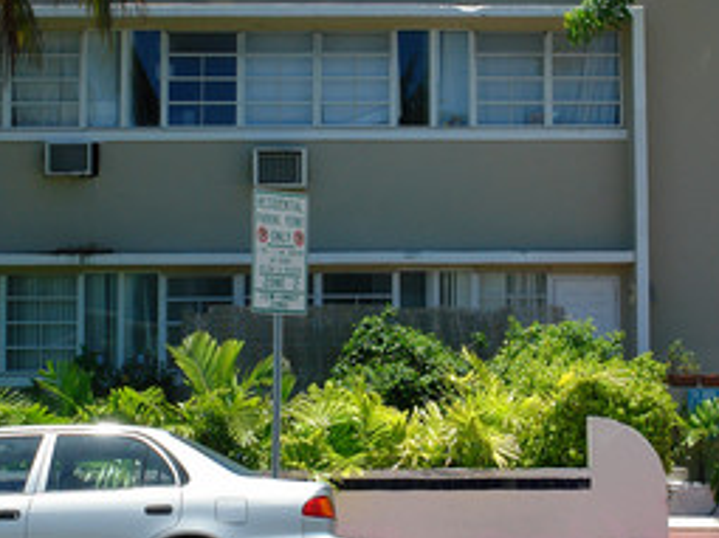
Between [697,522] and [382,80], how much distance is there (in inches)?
248

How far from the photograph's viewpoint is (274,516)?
11.9 meters

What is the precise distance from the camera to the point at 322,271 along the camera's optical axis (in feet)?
68.6

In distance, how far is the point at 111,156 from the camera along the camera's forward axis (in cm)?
2064

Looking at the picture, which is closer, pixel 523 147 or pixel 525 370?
pixel 525 370

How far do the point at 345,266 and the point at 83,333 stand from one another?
3.23m

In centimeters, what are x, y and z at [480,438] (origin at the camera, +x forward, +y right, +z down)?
(1592, 109, 153)

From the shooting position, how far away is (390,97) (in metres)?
21.0

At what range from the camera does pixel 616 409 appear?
1611cm

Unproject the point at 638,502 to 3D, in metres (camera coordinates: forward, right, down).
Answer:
(15.63, 2.45, 2.06)

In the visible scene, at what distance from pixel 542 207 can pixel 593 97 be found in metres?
1.51

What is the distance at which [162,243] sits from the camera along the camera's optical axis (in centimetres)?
2065

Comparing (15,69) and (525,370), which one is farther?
(15,69)

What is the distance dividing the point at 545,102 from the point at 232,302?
446 cm

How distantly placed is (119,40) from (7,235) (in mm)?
2723

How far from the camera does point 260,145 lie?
2064 centimetres

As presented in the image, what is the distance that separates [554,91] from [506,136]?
899 mm

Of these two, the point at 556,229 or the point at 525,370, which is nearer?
the point at 525,370

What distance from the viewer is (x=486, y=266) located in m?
20.8

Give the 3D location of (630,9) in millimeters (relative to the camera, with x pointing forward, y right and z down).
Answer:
(20639, 3150, -3031)

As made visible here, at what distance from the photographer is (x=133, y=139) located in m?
20.7
